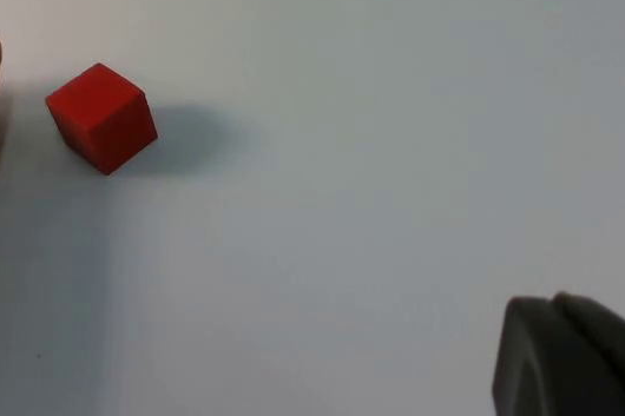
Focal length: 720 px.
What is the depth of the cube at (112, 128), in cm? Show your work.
True span ≈ 6.9 cm
Opposite edges: (74, 78), (133, 156)
Apparent span = sqrt((133 - 74)^2 + (156 - 78)^2) = 98 px
Depth = focal length * true span / apparent span = 720 * 6.9 / 98 = 50.7 cm
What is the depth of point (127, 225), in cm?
48.7
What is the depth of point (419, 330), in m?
0.420
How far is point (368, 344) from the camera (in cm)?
41.8
